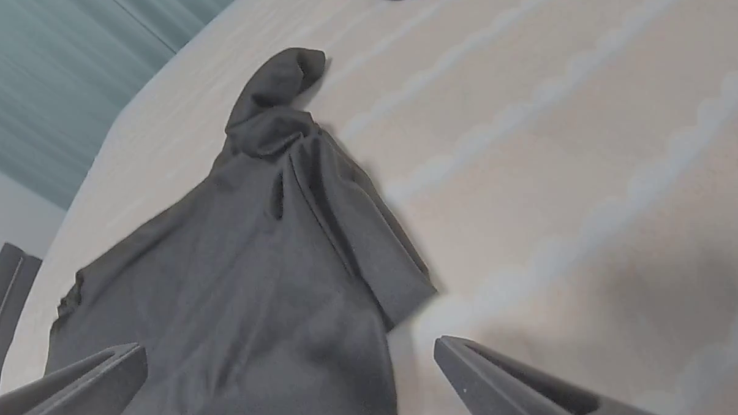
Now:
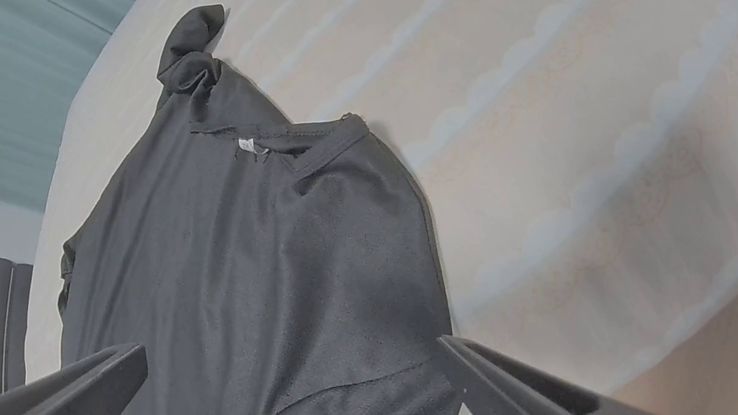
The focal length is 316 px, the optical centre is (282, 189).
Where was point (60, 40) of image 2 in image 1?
[123, 47]
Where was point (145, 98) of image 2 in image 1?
[198, 142]
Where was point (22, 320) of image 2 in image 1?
[17, 313]
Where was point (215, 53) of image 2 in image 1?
[311, 112]
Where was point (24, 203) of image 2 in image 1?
[49, 198]
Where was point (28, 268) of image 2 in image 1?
[37, 262]
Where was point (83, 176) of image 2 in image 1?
[109, 205]
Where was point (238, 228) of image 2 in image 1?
out of view
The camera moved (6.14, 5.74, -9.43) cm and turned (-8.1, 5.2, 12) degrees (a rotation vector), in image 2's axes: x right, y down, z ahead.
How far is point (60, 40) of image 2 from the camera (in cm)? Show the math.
Match in image 1: (123, 47)
Lens distortion: too large to triangulate
Estimated depth ≈ 134.0 cm
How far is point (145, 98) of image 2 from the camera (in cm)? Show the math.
Match in image 1: (198, 142)
Lens distortion: too large to triangulate
Estimated depth ≈ 49.0 cm
